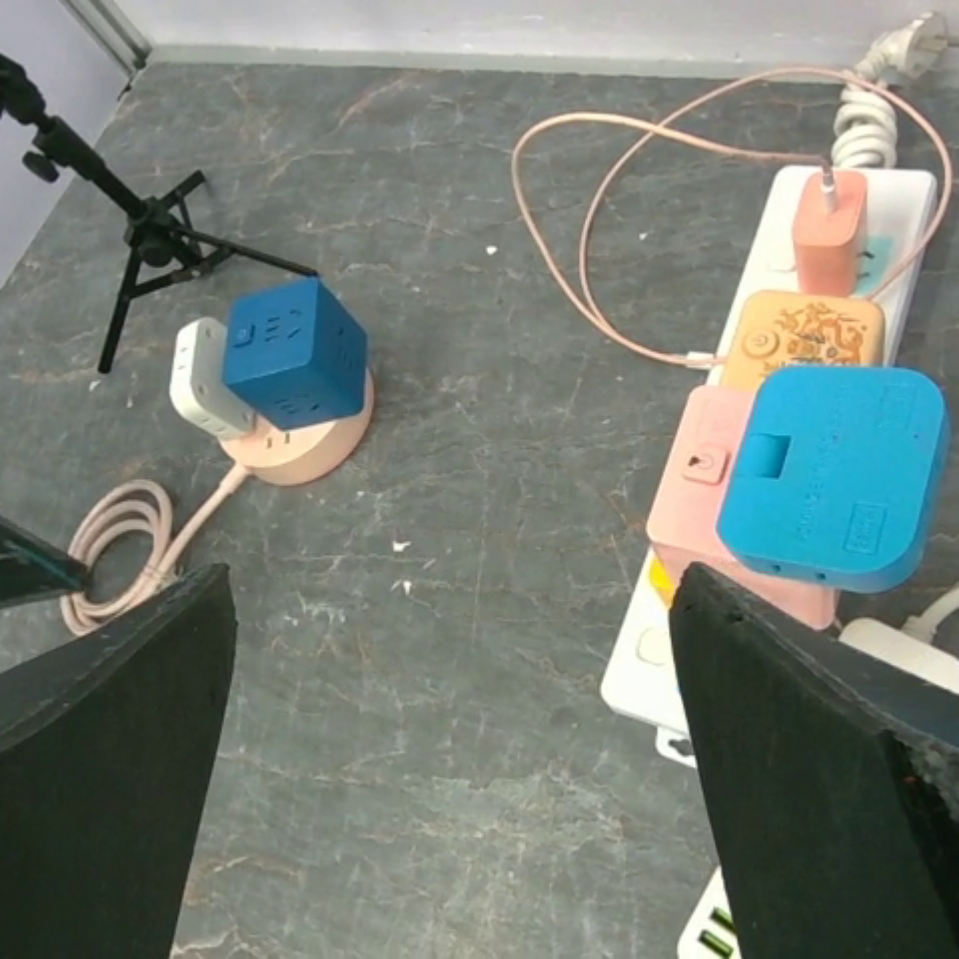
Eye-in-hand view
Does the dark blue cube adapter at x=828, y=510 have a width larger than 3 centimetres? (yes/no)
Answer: Yes
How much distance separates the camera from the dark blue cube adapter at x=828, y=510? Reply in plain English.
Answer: Its depth is about 24.1 centimetres.
